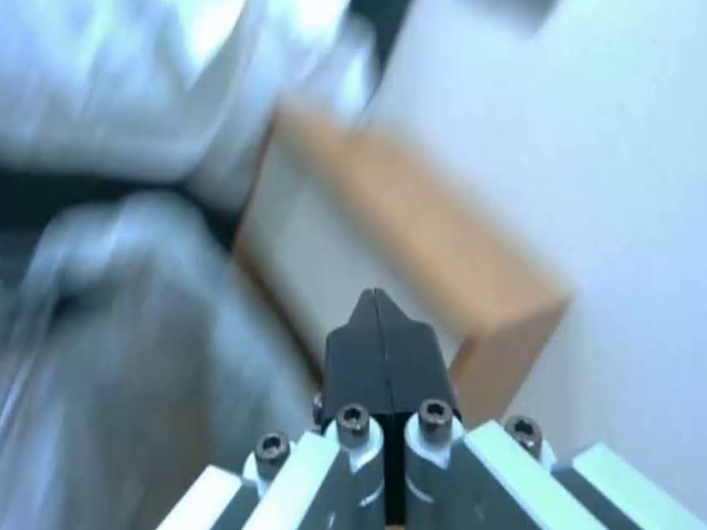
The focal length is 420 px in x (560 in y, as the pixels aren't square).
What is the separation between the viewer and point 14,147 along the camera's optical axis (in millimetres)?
451

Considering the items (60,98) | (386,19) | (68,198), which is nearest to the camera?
(60,98)

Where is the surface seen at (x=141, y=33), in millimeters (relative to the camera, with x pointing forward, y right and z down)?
(467, -242, -198)

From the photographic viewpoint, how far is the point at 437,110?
2.595 ft

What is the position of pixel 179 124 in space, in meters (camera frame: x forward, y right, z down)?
(0.510, -0.216, -0.131)

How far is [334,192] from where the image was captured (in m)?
0.518

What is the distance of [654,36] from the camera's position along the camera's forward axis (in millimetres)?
578

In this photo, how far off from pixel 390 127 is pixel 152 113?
1.615 ft

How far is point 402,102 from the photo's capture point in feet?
2.760

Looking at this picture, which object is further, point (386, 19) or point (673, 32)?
point (386, 19)

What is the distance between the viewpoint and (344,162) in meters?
0.603

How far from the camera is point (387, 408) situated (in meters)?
0.100

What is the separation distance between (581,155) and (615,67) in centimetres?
10.0

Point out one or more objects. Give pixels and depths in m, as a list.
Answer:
- table (642, 247): 0.592 m

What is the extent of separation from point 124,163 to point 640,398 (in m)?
0.742

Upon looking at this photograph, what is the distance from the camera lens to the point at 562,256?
65.8 centimetres

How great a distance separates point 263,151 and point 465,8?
422 mm
